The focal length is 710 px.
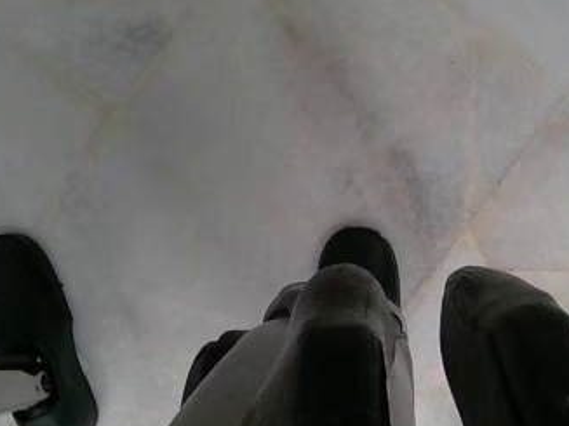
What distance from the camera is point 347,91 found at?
0.62m

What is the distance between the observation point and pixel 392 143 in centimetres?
61.0

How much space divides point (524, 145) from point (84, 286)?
0.41m

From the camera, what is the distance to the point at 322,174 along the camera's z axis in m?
0.62

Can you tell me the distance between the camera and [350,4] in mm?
616

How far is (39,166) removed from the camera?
0.66 m

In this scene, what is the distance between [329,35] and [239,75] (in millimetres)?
87

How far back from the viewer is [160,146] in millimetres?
640

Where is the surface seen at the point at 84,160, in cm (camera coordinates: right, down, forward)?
(-17.9, -4.6, 65.0)

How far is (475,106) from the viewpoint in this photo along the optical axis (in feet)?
1.97

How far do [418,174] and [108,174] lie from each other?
0.910ft

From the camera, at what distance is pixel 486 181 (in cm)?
59.8

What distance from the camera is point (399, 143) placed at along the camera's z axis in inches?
23.98

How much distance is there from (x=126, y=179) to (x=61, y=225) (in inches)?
2.89

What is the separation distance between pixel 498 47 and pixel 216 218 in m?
0.29

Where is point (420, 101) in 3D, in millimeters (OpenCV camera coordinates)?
(118, -97, 607)

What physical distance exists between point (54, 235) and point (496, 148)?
404 millimetres

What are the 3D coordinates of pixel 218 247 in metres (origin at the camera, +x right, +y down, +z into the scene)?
(-0.058, 0.032, 0.632)
